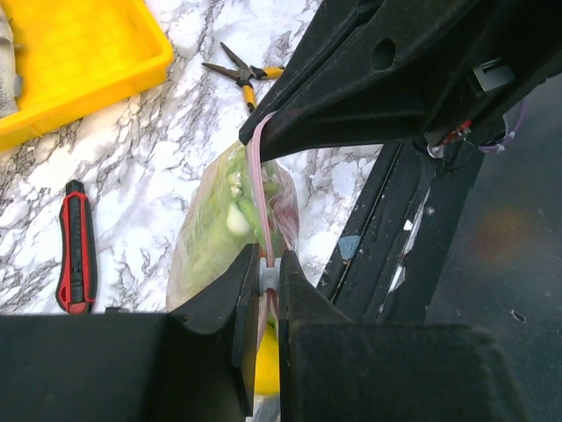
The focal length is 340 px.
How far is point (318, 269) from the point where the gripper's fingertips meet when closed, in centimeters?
31.7

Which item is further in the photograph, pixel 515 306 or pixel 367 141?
pixel 515 306

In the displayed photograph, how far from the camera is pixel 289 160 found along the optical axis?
482mm

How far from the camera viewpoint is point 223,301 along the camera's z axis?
0.09m

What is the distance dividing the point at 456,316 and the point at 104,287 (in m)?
0.46

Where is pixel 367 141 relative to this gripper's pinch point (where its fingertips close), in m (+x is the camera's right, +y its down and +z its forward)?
(0.045, -0.053, 0.010)

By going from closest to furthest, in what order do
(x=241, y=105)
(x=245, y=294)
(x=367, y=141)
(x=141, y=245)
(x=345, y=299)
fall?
1. (x=245, y=294)
2. (x=367, y=141)
3. (x=141, y=245)
4. (x=345, y=299)
5. (x=241, y=105)

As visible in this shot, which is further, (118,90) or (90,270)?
(118,90)

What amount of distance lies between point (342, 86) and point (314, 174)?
1.214 ft

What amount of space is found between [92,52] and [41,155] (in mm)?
156

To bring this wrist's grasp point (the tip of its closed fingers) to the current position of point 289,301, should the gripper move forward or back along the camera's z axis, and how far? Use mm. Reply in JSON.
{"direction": "back", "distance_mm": 63}

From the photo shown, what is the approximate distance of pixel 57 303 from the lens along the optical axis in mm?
392

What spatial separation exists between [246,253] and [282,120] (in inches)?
2.17

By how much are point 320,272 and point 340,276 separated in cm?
2.8

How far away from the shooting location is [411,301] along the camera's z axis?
469 millimetres

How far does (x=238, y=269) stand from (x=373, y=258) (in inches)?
15.36

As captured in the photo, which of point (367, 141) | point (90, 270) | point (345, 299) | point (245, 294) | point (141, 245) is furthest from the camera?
point (345, 299)

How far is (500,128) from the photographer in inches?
22.00

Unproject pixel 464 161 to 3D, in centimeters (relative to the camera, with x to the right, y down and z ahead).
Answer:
(28.1, -8.4, 53.0)

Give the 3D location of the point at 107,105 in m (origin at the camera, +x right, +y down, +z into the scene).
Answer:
(-0.230, -0.143, 0.447)

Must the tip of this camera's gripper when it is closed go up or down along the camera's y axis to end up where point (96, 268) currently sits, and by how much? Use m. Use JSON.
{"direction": "down", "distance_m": 0.044}

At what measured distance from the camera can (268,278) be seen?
0.346 ft

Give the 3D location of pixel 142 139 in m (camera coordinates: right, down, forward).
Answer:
(-0.185, -0.100, 0.450)

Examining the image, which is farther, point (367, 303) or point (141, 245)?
point (367, 303)

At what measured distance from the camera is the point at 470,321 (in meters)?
0.48

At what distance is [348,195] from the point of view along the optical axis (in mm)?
487

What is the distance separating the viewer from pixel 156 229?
1.409ft
